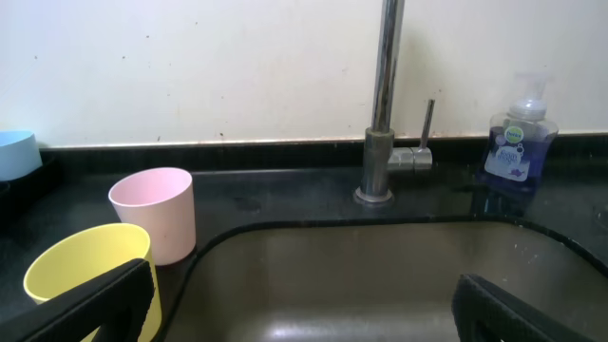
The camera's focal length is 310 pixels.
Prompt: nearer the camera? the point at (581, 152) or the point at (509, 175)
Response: the point at (509, 175)

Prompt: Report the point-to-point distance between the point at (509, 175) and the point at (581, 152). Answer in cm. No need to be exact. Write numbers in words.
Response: eighteen centimetres

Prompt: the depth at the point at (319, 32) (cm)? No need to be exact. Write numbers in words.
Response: forty-three centimetres

